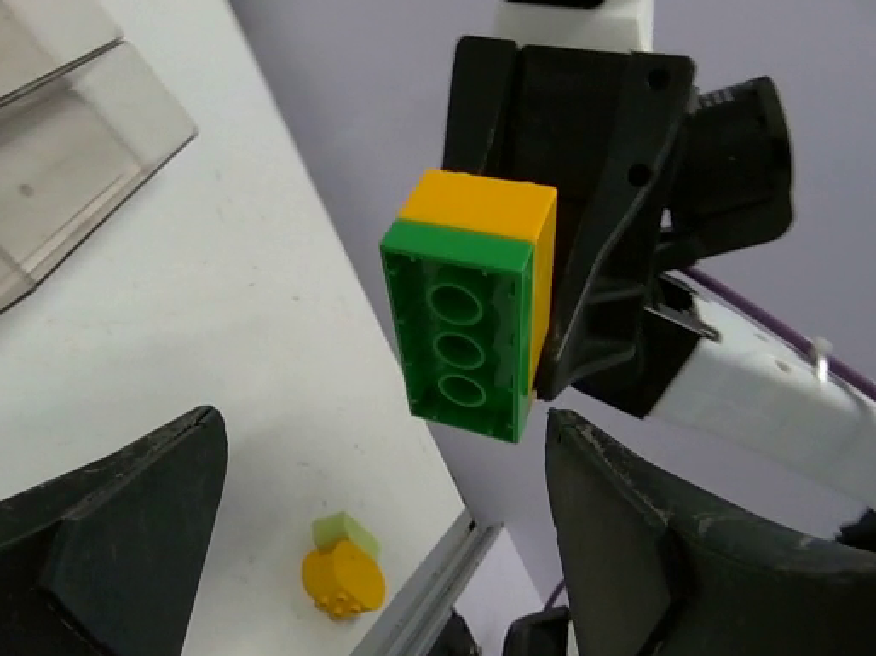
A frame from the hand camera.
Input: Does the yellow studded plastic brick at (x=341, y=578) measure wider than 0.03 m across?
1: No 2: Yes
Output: 2: Yes
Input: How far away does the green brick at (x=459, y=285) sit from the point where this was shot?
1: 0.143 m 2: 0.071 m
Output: 1: 0.143 m
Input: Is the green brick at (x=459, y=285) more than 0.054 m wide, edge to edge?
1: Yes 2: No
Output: 2: No
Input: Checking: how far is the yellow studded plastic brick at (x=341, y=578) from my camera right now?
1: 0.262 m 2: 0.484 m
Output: 2: 0.484 m
